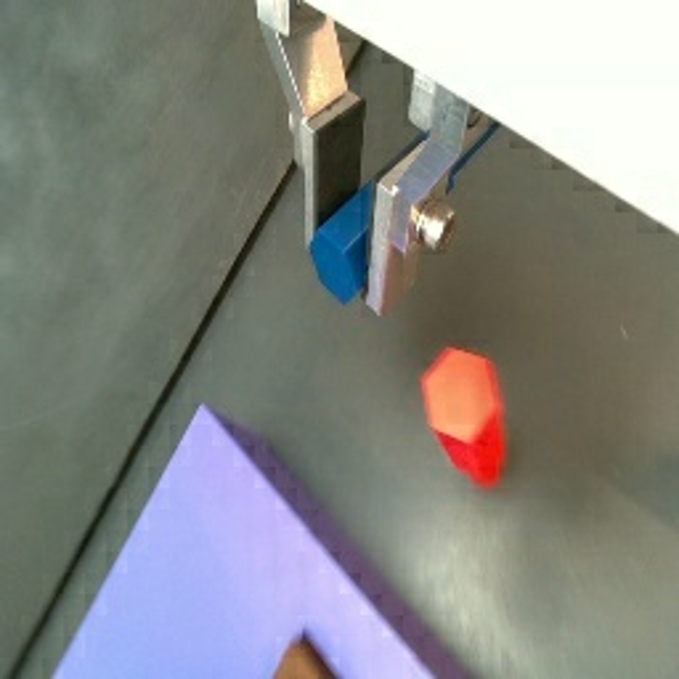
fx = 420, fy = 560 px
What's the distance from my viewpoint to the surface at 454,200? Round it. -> About 26 cm.
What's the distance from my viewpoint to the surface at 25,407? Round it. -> About 27 cm.
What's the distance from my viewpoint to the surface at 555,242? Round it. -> About 23 cm.
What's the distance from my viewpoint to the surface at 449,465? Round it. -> About 22 cm.
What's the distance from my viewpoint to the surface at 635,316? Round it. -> About 20 cm.
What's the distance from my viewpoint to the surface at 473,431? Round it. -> About 12 cm.
